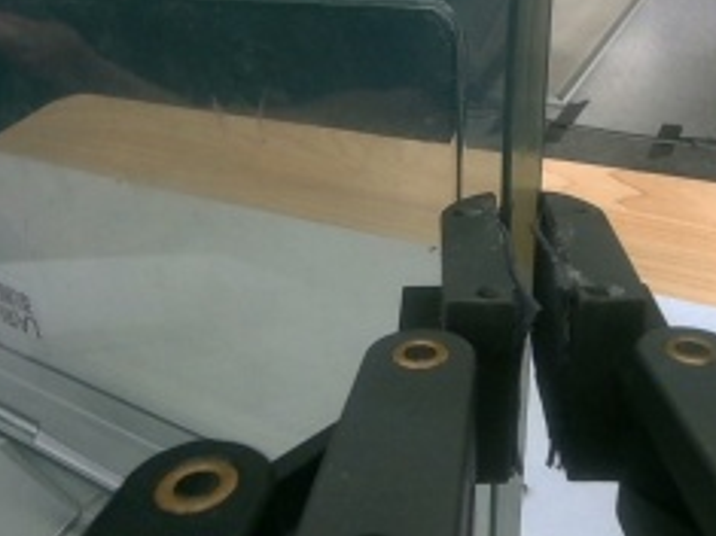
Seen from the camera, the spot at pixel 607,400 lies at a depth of 8 centimeters.
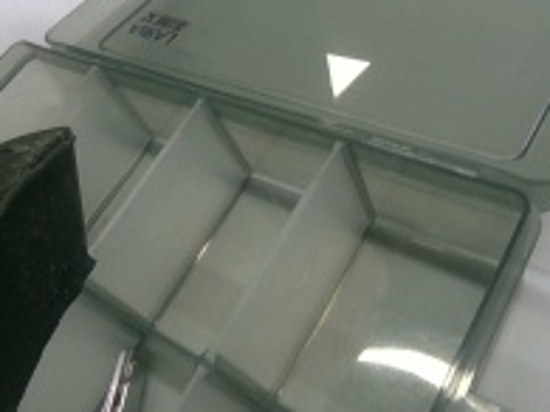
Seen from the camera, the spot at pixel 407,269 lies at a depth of 18 centimeters.
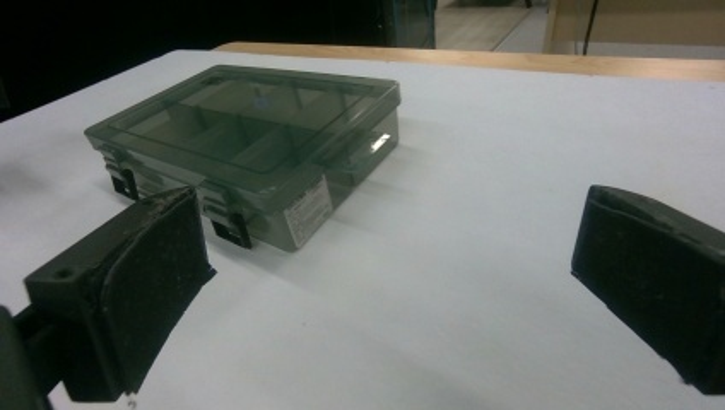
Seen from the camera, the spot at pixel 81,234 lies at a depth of 25 centimeters.
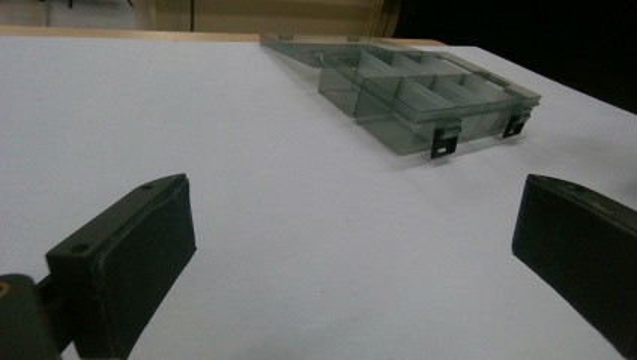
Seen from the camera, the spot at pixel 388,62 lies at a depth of 37 centimeters.
